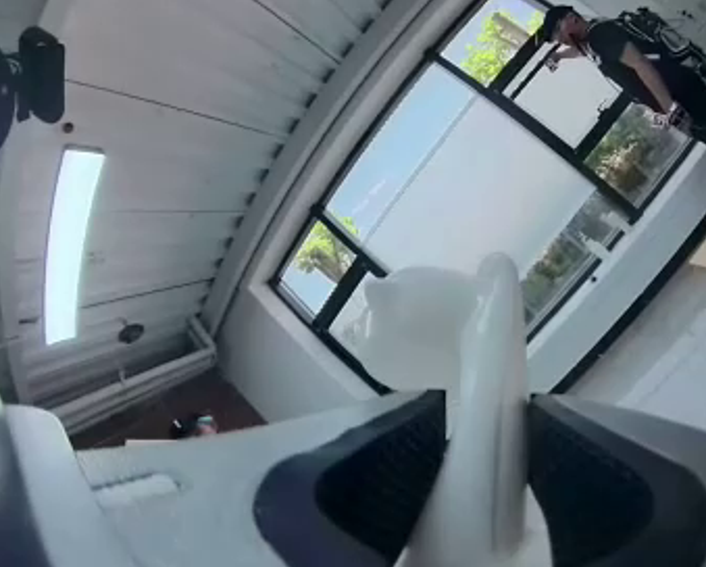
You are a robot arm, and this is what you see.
[request] So how far away from us is the point at 371,253 in this picture? Tell me briefly.
[reply] From where the picture was taken, the point at 371,253 is about 2.72 m away.
[request] If I'm looking through this camera, how far away is the point at 300,247? Tell me briefly.
[reply] The camera sees the point at 300,247 at a depth of 3.05 m.
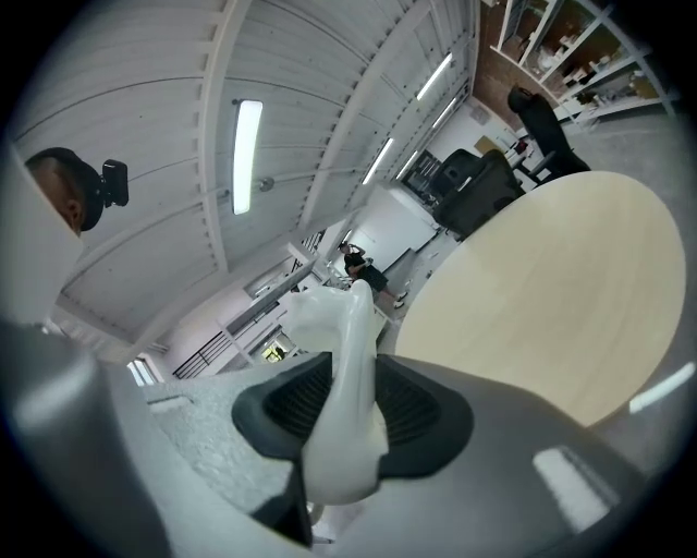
[request] So how far away from us is the point at 371,143 in this picture? Tell me briefly.
[reply] From where the picture was taken, the point at 371,143 is about 3.13 m away.
[request] If I'm looking through this camera, how far away is the point at 508,264? Tell me briefly.
[reply] The camera sees the point at 508,264 at a depth of 0.41 m.
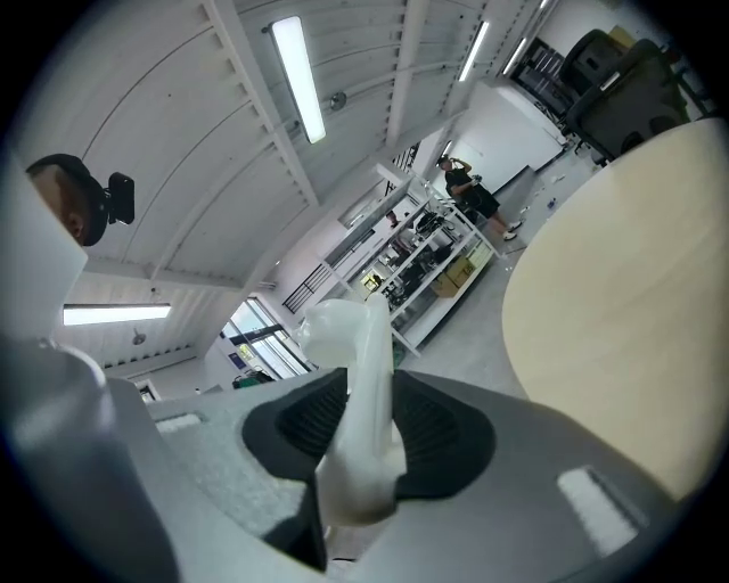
[request] So how far away from us is the point at 427,276 in this picture? Tell me briefly.
[reply] From where the picture was taken, the point at 427,276 is about 2.34 m away.
[request] If I'm looking through this camera, how far away is the point at 237,263? Tell me briefly.
[reply] The camera sees the point at 237,263 at a depth of 2.24 m.
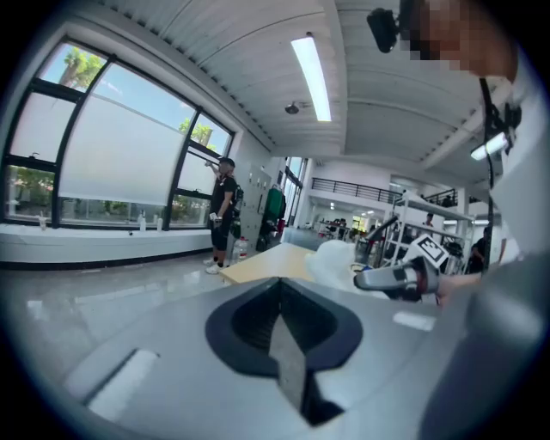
[request] So how far away from us is the point at 248,228 in this picture? Tell me briefly.
[reply] From where the picture was taken, the point at 248,228 is about 2.52 m away.
[request] If I'm looking through this camera, how far away is the point at 269,113? Tell me briefly.
[reply] The camera sees the point at 269,113 at a depth of 2.06 m.
